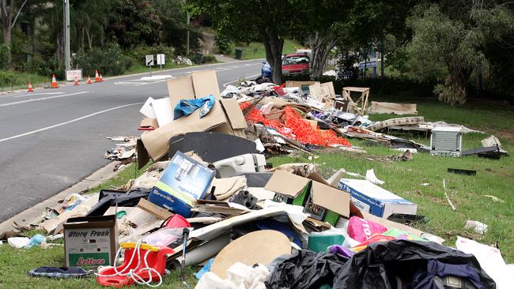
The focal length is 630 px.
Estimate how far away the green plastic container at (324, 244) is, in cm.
547.3
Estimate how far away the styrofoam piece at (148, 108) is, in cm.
1078.9
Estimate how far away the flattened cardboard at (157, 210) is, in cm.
630.5
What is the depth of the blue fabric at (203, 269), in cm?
508.6
